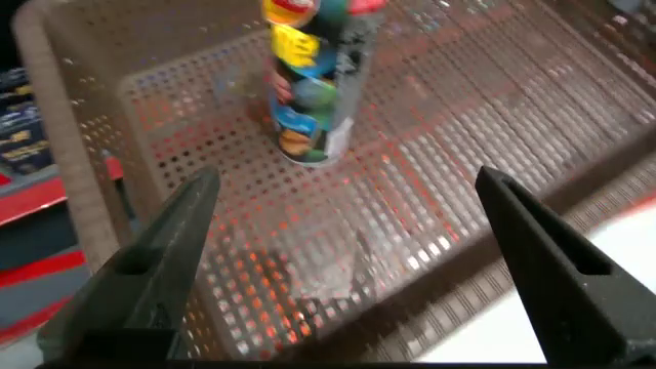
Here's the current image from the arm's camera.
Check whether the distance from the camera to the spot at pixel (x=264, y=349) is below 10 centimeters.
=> No
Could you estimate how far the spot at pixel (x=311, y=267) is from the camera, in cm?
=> 25.2
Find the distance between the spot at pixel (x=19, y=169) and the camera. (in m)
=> 0.532
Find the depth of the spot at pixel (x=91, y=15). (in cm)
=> 27.1
